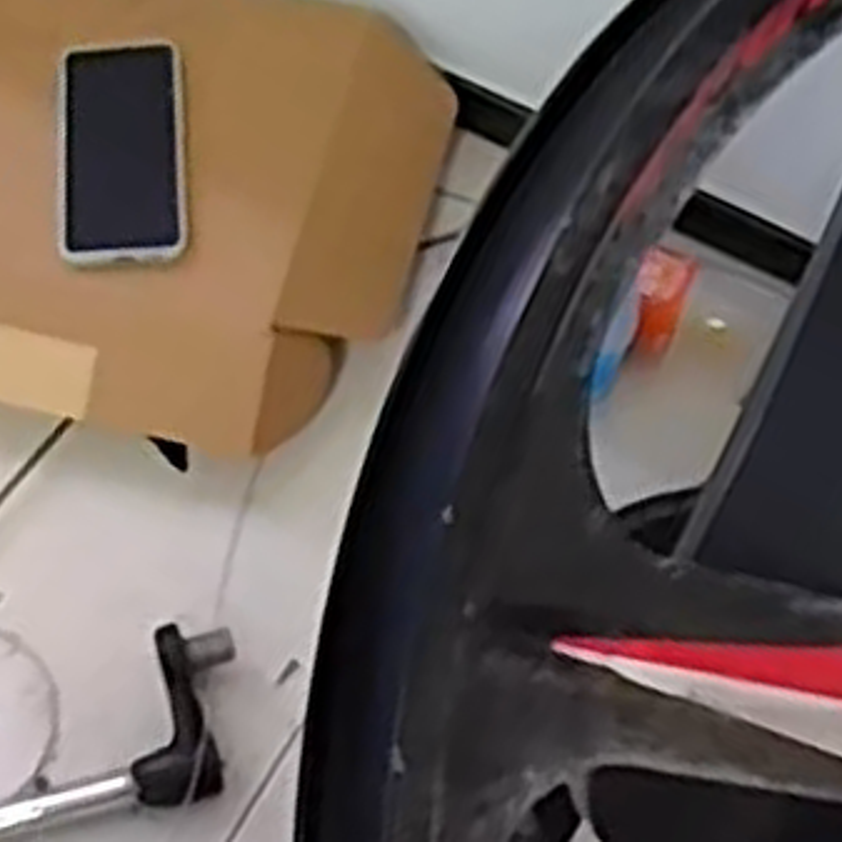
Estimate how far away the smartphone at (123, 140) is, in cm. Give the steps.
Edges: (118, 44), (125, 263)
True size across the line of sight ≈ 14.0 cm
Apparent size = sqrt((125 - 118)^2 + (263 - 44)^2) = 219 px
Focal length ≈ 1670 px
Depth = focal length * true size / apparent size = 1670 * 14.0 / 219 = 106.8 cm
